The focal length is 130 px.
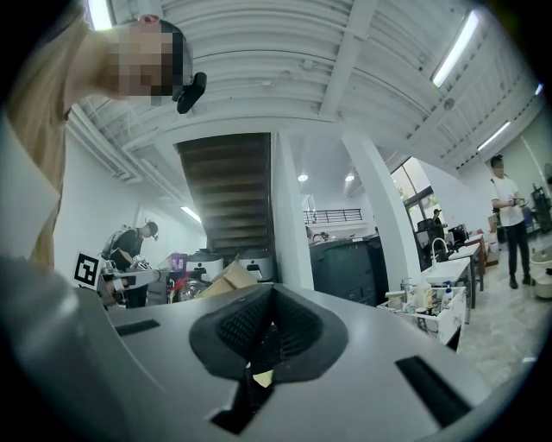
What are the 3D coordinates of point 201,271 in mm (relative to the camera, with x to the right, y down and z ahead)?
(-908, 642, 1422)

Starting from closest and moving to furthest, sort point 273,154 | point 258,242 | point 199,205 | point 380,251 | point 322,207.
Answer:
point 380,251, point 273,154, point 199,205, point 258,242, point 322,207

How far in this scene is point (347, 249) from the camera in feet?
3.47

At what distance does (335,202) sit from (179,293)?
786.8 cm

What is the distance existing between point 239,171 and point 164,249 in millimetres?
2772

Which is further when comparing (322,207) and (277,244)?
(322,207)

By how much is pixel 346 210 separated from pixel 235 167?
7113mm

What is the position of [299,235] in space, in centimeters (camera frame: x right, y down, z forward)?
(19.6, 12.6, 102.1)

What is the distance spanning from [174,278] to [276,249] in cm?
204.4

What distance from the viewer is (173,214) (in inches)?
125.85

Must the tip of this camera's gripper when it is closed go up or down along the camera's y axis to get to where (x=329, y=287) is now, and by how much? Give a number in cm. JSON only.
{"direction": "down", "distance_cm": 52.8}

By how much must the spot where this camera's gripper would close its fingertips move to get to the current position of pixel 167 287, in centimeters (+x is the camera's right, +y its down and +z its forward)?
(-80.6, 46.0, 64.9)

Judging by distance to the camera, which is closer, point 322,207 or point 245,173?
point 245,173

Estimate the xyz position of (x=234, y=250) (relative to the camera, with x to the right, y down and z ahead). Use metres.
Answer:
(-0.927, 0.712, 2.841)

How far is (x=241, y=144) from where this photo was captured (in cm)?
162.8

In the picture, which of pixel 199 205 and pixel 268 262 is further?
pixel 199 205

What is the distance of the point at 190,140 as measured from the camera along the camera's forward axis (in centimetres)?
137.7

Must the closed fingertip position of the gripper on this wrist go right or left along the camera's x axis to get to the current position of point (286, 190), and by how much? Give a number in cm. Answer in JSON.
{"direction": "right", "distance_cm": 12.1}

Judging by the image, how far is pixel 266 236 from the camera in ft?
9.07

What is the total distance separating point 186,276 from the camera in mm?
909

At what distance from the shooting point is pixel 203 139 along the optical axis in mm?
1557

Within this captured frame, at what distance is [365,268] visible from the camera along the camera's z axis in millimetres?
1024

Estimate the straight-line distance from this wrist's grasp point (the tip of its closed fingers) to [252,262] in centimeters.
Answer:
168.3

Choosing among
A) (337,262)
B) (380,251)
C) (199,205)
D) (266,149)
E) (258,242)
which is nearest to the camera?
(337,262)

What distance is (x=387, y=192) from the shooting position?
98.3 cm

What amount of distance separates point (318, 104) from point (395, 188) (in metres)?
1.39

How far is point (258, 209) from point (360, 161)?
1.76m
